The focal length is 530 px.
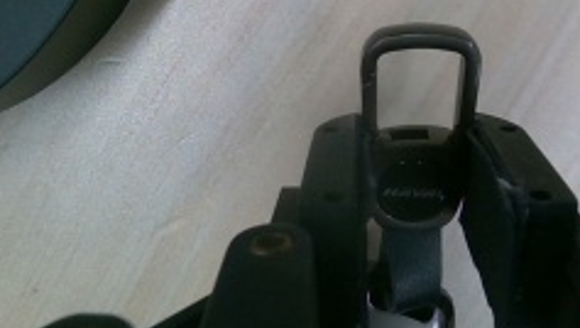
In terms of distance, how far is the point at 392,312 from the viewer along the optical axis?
109 mm

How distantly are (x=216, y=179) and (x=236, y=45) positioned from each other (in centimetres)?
3.5

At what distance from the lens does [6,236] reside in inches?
5.76

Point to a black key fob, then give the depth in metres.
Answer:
[409, 187], 0.089 metres

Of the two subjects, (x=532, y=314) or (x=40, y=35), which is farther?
(x=40, y=35)

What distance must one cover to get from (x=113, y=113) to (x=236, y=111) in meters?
0.030

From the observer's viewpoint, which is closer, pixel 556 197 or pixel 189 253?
pixel 556 197

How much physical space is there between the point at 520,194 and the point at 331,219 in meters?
0.027

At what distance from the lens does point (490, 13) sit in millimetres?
126

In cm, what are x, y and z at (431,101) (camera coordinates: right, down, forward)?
(3.6, -1.6, 13.2)

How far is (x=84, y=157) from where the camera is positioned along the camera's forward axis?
0.140 meters

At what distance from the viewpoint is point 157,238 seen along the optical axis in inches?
5.73

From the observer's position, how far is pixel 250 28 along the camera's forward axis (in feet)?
0.425

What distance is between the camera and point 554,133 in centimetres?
13.4

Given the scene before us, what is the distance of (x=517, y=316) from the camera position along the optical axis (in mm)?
74

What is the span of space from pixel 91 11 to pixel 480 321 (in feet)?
0.418

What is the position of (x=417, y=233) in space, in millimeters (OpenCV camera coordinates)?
(23, 12, 93)
